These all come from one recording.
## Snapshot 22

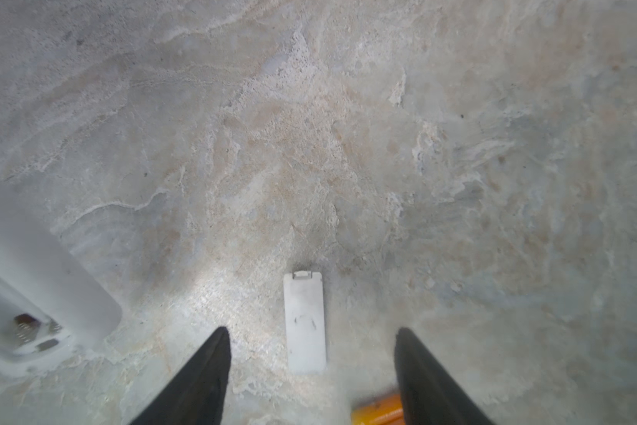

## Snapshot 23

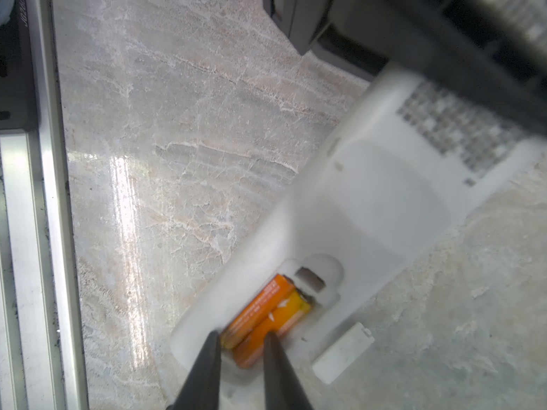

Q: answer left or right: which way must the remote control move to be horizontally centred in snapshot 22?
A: right
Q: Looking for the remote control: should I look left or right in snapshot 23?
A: right
